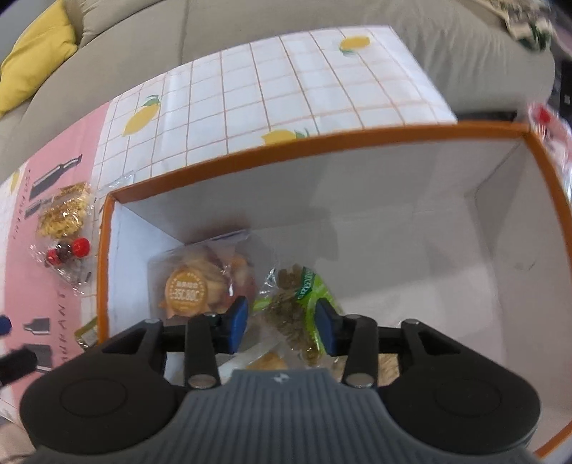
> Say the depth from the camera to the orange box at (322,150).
13.7 cm.
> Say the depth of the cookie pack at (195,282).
17.0 cm.
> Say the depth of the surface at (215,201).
17.3 cm.
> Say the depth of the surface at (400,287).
20.6 cm.
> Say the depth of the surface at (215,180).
14.8 cm.
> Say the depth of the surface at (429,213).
21.7 cm.
